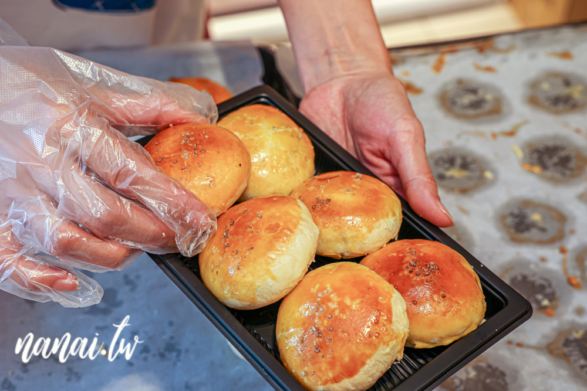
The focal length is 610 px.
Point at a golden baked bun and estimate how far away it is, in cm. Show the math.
Pixel: (431, 289)
Edge pixels: (391, 242), (469, 332)
Apparent span = √((469 - 391)² + (332 - 242)²) = 119 px
Physical span ≈ 6.5 cm
Distance = focal length × physical span / apparent span = 610 × 6.5 / 119 = 33.3 cm
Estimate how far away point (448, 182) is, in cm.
47.7
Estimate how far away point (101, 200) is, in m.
0.329
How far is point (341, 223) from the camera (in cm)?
35.3
